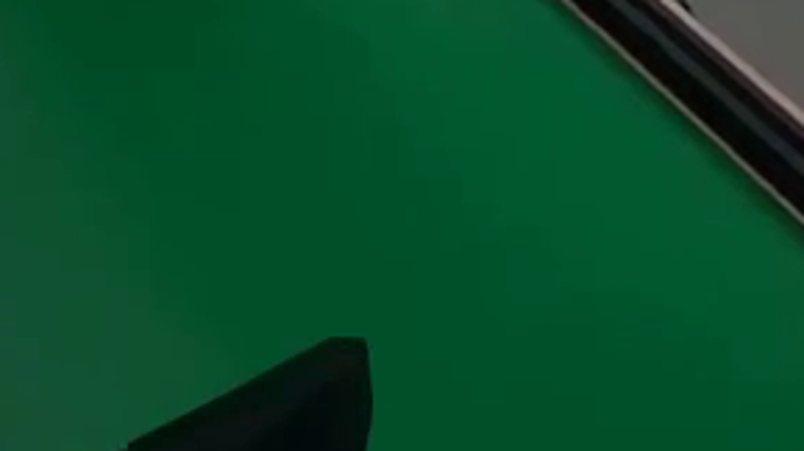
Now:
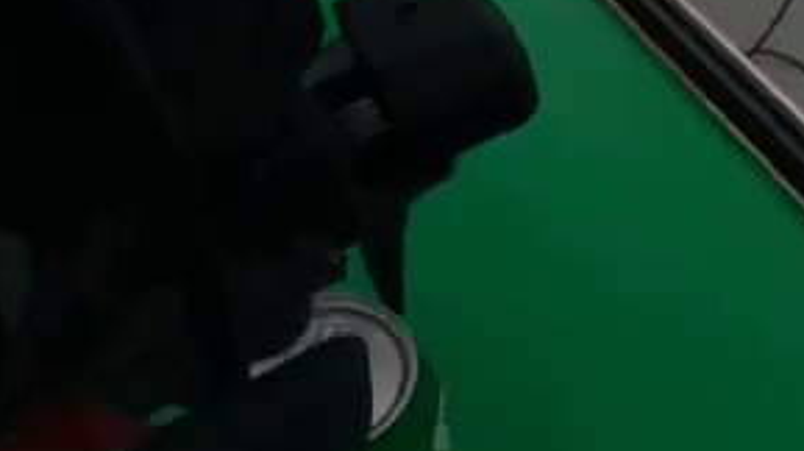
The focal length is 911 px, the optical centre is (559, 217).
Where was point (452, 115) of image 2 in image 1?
moved
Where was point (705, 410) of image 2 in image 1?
[498, 262]
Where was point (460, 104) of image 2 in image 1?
moved
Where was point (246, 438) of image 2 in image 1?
on the gripper
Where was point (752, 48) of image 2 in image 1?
out of view
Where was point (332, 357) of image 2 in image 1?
on the gripper
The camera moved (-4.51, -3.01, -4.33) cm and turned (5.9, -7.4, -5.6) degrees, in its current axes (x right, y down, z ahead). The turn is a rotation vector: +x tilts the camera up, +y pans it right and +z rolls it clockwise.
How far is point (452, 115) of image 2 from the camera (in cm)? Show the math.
Same point in image 1: it moved, so can't triangulate
Depth: about 22.7 cm
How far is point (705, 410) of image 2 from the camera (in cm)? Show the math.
Same point in image 1: (498, 262)
Lens distortion: small
With the camera's turn undone = (498, 262) rotated by (-5.9, 7.4, 5.6) degrees = (607, 356)
Parallax in x = 607 - 705 = -98 px
Pixels from centre = 607 - 559 = 48 px
Depth = (focal length * move right - pixels from centre * move ahead) / parallax = (911 * (-4.51) - 48 * (-4.33)) / (-98) = (-4108.61 - (-207.84)) / (-98) = -3900.77 / (-98) = 39.8 cm
